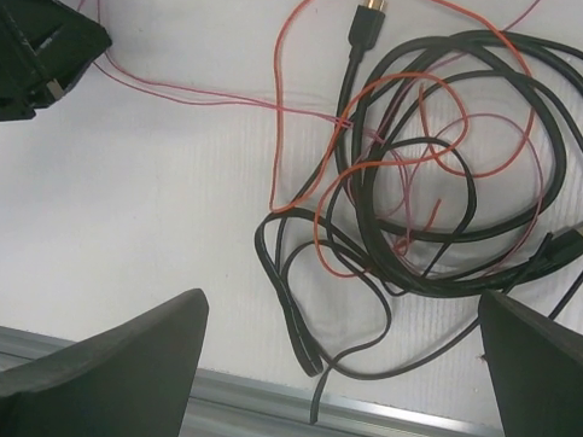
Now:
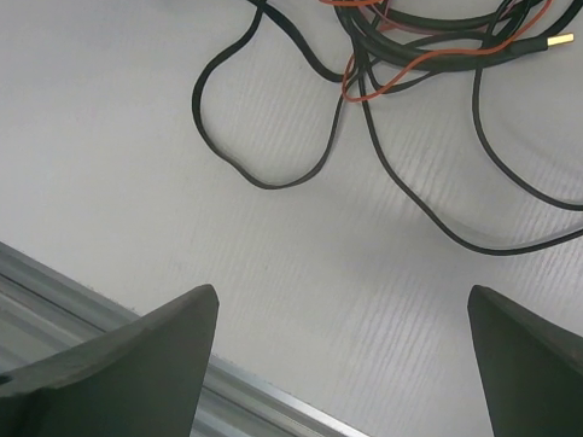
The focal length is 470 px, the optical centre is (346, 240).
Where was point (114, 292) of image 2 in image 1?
hidden
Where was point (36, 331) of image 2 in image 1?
hidden
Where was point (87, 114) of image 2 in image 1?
[33, 189]
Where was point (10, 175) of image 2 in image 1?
out of view
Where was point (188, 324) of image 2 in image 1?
on the gripper
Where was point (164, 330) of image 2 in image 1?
on the gripper
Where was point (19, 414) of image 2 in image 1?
on the gripper
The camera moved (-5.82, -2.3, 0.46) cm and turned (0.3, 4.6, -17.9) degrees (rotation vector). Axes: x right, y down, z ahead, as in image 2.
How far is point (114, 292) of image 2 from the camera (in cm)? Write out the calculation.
Match in image 1: hidden, so can't triangulate
Depth ~ 33.2 cm
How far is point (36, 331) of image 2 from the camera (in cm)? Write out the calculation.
Match in image 1: hidden, so can't triangulate
Depth ~ 35.1 cm
